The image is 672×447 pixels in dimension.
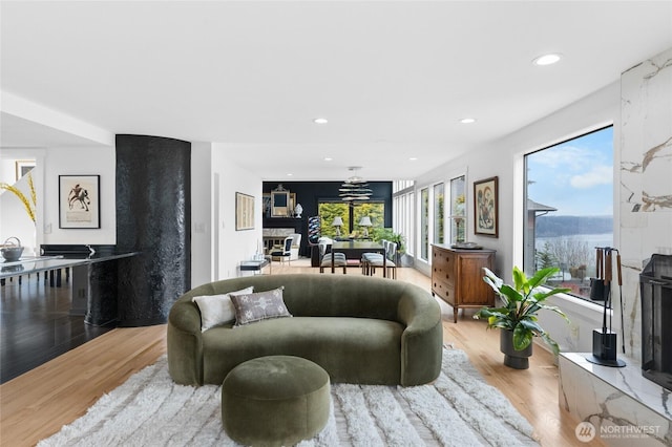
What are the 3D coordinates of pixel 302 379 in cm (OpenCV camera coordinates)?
(-20, 93, 227)

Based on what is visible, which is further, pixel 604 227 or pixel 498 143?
pixel 498 143

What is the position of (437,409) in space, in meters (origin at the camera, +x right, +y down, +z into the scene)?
(0.68, 1.26, 2.55)

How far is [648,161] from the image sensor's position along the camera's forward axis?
2.53 metres

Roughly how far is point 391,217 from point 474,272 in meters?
7.66

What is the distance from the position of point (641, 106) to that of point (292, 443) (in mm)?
3124

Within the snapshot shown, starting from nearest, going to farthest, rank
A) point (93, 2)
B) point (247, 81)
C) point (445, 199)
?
point (93, 2), point (247, 81), point (445, 199)

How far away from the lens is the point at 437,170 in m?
7.93

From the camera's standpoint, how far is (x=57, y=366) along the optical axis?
11.2ft

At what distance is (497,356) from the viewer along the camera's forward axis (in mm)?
3646

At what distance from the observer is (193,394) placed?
9.15ft

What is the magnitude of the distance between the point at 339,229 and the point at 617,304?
9931 millimetres

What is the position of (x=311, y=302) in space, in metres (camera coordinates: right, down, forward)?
(-0.24, 0.76, 3.64)

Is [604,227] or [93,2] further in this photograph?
[604,227]

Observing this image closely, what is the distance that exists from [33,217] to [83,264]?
2.01 m

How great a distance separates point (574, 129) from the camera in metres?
3.41

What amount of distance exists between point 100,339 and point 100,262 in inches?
36.8

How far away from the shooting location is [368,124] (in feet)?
13.6

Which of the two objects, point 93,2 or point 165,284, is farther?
point 165,284

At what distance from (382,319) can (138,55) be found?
2.81m

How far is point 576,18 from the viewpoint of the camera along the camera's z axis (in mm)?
1958

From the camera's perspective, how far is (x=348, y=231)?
12.5 meters

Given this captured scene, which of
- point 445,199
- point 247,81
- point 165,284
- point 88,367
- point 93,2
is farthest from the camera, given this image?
point 445,199
